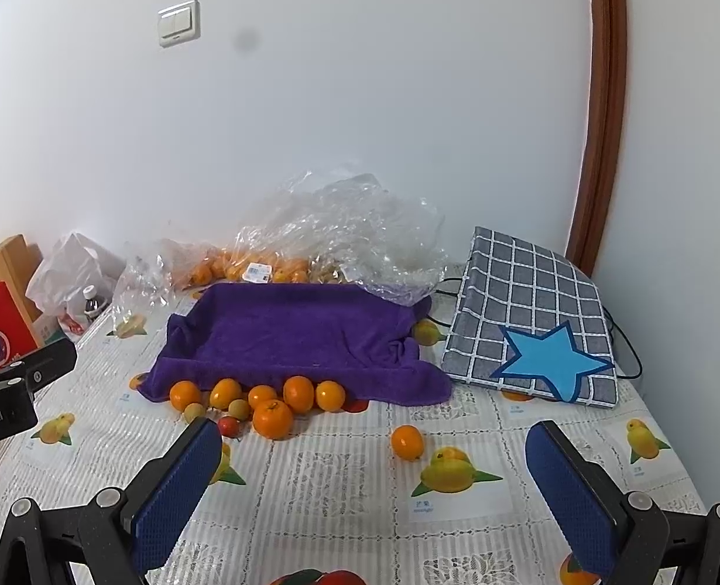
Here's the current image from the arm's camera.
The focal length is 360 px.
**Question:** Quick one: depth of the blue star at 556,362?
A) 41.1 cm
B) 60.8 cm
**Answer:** A) 41.1 cm

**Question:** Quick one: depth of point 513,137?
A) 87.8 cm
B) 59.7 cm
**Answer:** B) 59.7 cm

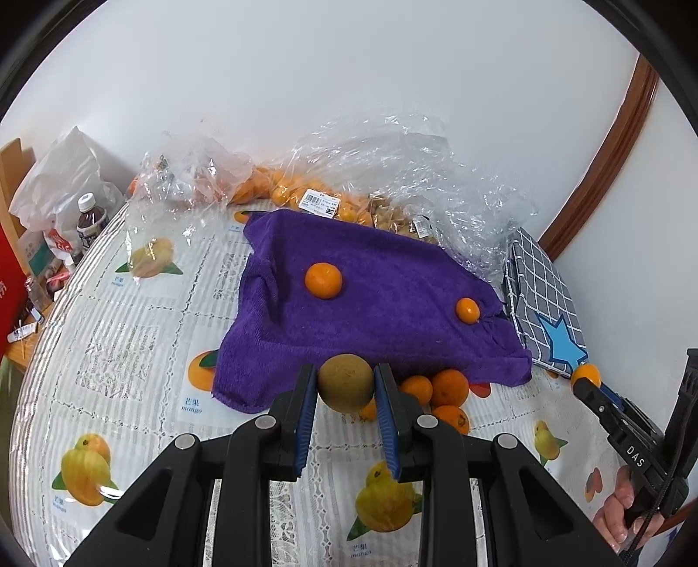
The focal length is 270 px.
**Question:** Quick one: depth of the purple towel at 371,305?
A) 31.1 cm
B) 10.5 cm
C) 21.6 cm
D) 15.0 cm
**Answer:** A) 31.1 cm

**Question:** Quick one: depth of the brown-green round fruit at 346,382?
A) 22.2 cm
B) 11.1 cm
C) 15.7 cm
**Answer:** B) 11.1 cm

